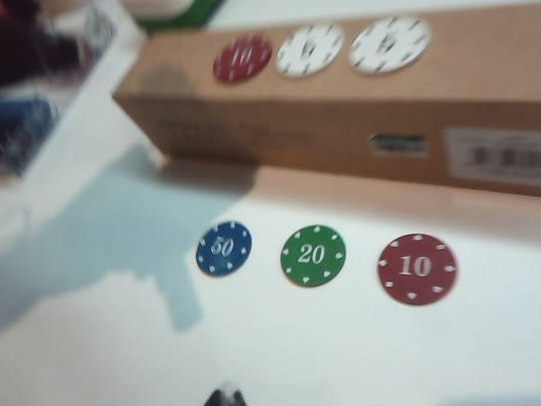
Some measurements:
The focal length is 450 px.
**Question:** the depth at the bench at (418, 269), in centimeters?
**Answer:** 22.7 cm.

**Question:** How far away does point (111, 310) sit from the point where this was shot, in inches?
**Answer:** 11.4 in.

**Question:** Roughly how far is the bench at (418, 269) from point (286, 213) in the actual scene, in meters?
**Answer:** 0.087 m.

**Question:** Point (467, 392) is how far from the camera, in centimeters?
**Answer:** 18.9 cm.

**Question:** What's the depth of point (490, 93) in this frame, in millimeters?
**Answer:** 192 mm.

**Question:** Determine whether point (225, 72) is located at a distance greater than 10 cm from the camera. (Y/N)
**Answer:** Y.

